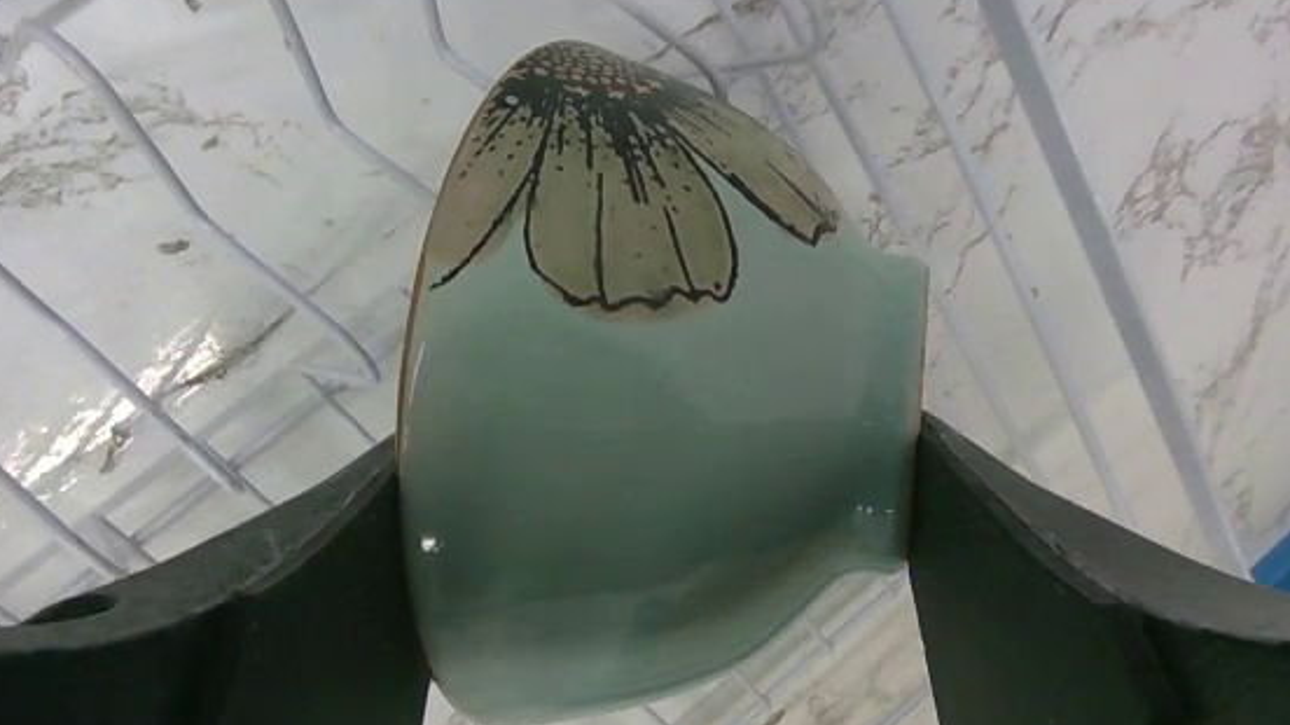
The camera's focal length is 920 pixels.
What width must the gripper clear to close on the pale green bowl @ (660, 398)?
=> 0.071 m
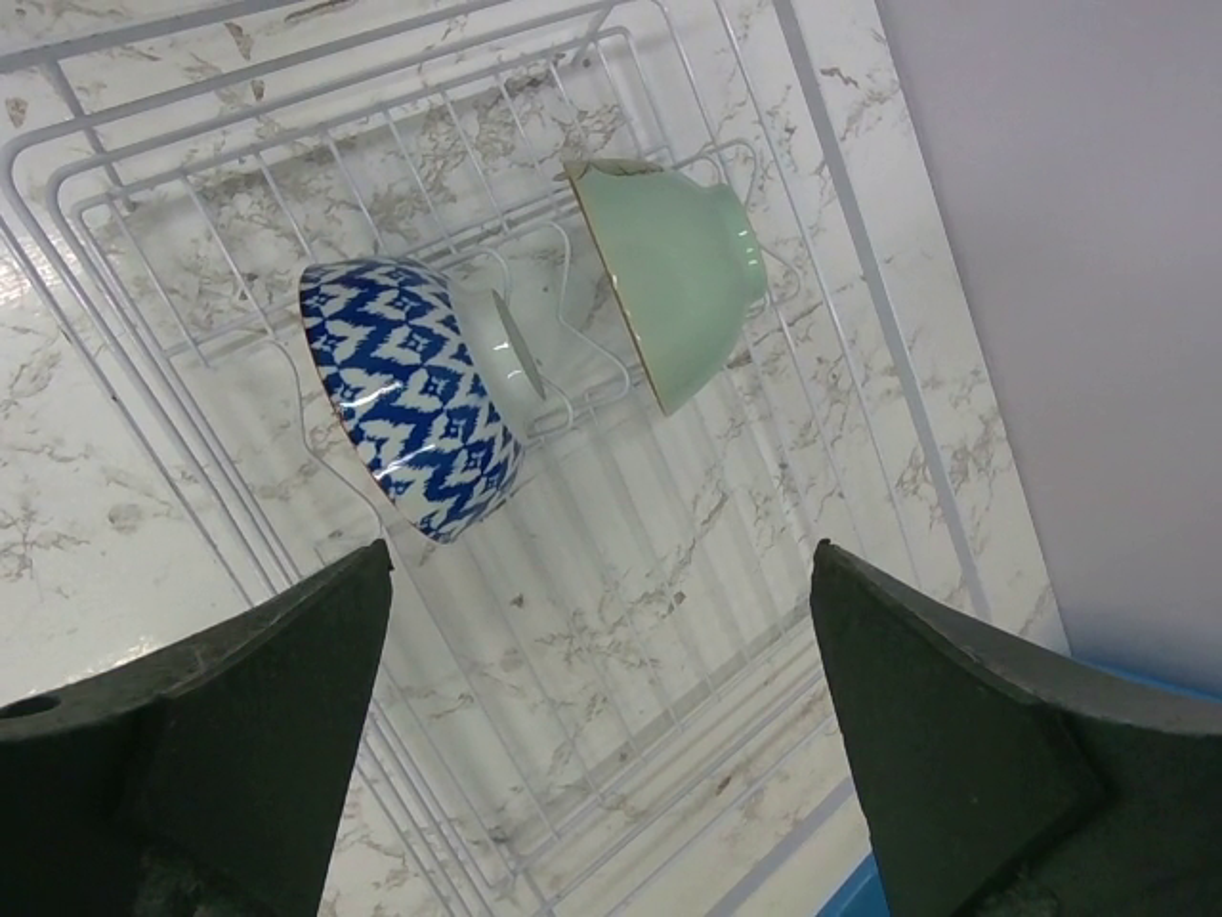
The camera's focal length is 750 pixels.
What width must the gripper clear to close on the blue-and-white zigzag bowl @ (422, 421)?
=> 0.047 m
